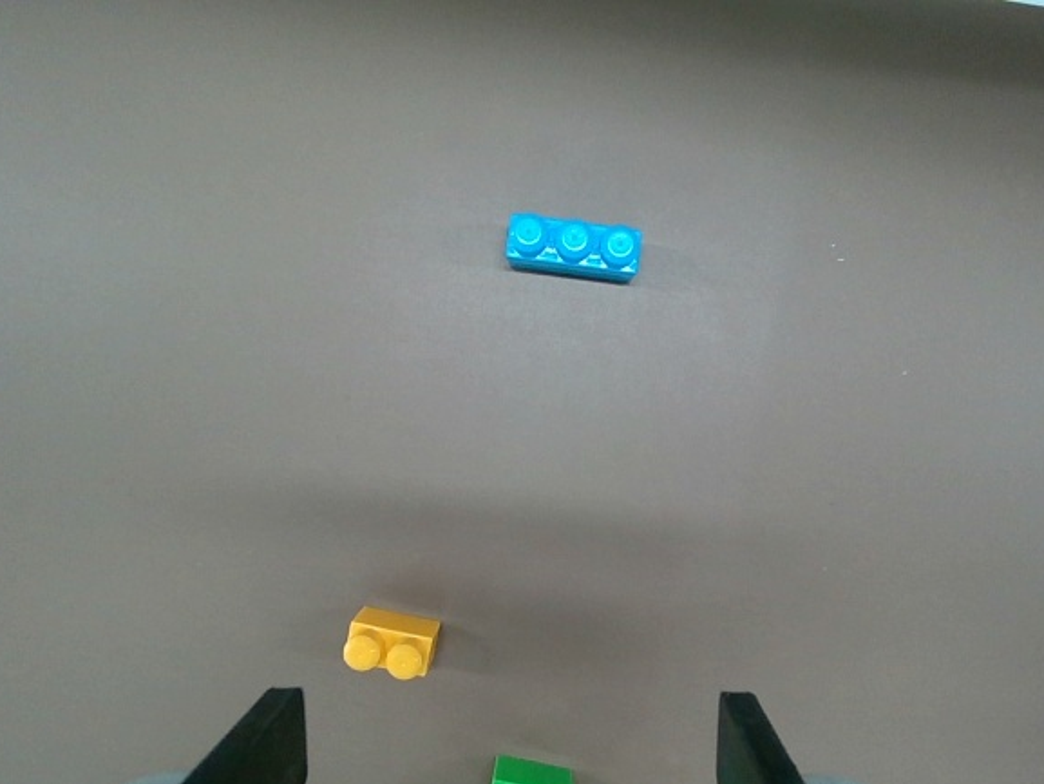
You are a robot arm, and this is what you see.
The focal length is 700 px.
[request] How wide must the gripper open to fit around the yellow block?
[reply] about 64 mm
